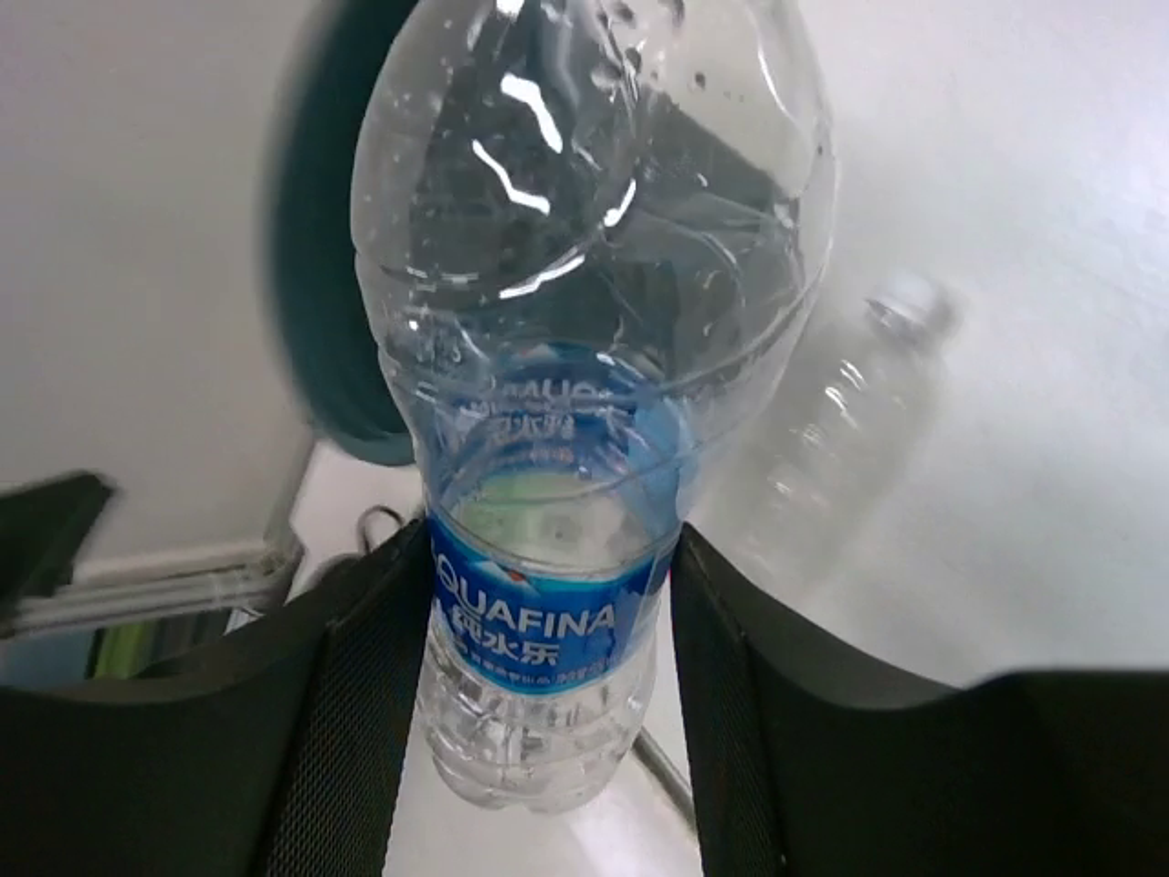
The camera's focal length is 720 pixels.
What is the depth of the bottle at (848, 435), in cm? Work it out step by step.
Physical size ≈ 9.0 cm
Opposite edges: (777, 390), (901, 468)
Size in pixels = √((901 − 777)² + (468 − 390)²) = 146 px
Depth = focal length × physical size ÷ size in pixels = 720 × 9.0 ÷ 146 = 44.4 cm
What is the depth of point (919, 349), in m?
0.40
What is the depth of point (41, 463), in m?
0.67
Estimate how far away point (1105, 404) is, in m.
0.34
